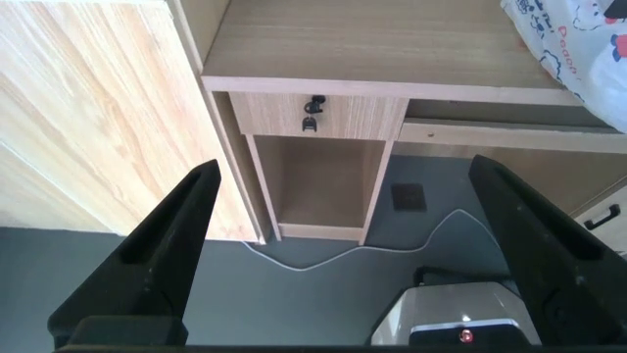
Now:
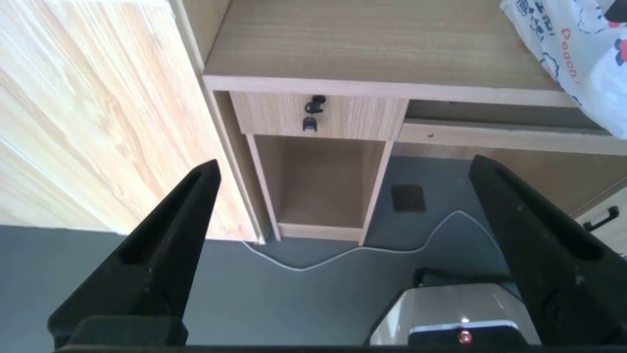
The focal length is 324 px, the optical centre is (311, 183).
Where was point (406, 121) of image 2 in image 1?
[406, 120]
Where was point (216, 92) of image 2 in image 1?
[215, 93]
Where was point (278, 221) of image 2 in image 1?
[279, 221]
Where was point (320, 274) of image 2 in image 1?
[321, 273]
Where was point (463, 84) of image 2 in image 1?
[464, 83]
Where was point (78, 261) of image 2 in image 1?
[79, 262]
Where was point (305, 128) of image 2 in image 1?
[304, 129]
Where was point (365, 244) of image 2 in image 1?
[366, 244]
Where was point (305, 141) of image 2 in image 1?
[304, 141]
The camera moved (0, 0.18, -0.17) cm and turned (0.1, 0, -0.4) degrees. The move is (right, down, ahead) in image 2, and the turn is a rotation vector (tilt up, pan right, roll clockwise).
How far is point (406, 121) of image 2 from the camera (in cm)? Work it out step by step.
In image 1: (406, 120)
Lens distortion: small
With the camera's turn undone = (406, 120) rotated by (-0.1, 0, 0.4) degrees = (406, 121)
Shift in x = 406 − 406 = 0 px, too small to triangulate
Depth ≈ 56.0 cm
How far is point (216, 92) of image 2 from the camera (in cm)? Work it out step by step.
In image 1: (215, 93)
Lens distortion: small
With the camera's turn undone = (215, 93) rotated by (-0.1, 0, 0.4) degrees = (216, 93)
Shift in y = 93 − 92 = 1 px, too small to triangulate
Depth ≈ 52.9 cm
